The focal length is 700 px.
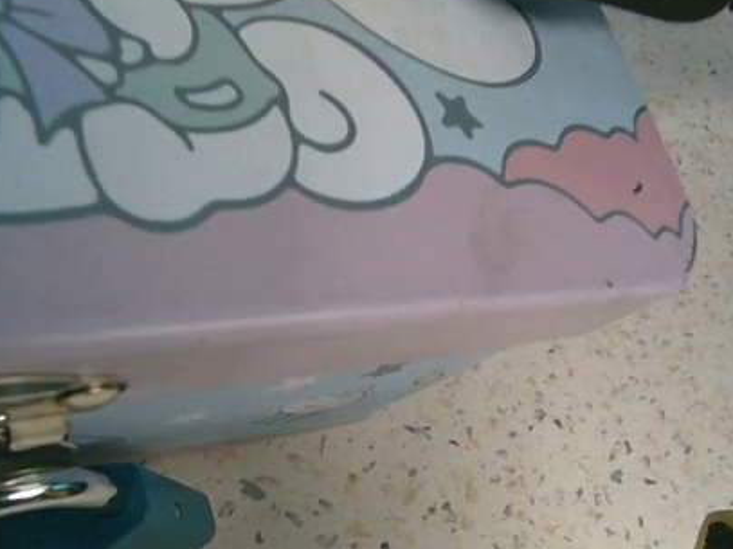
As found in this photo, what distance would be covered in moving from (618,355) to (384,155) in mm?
148

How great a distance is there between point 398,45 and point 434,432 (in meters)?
0.096

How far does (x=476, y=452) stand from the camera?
0.507 ft

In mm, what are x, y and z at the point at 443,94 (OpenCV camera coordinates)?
(8, -19, 75)

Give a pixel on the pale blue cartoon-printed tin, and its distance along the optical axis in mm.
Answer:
(299,236), 58 mm

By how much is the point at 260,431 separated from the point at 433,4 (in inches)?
2.91

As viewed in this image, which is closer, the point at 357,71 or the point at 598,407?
the point at 357,71

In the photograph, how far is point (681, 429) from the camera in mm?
196

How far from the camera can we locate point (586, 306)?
7.6cm

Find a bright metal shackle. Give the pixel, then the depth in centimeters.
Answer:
[27,490], 6.7 centimeters

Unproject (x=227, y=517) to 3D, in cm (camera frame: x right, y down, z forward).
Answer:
(-2.4, 4.2, 12.0)

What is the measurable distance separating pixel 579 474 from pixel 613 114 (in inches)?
4.10

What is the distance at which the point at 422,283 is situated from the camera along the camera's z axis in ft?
0.205

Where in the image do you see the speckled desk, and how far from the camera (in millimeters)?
[514,488], 156 millimeters

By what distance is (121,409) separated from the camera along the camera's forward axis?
74 mm

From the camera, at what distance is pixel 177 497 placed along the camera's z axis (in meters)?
0.087

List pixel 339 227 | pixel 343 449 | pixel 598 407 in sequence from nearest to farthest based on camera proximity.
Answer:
pixel 339 227, pixel 343 449, pixel 598 407

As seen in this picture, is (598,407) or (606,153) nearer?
(606,153)

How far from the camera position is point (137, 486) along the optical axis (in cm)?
7.9

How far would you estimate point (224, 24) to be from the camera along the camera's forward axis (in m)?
0.063
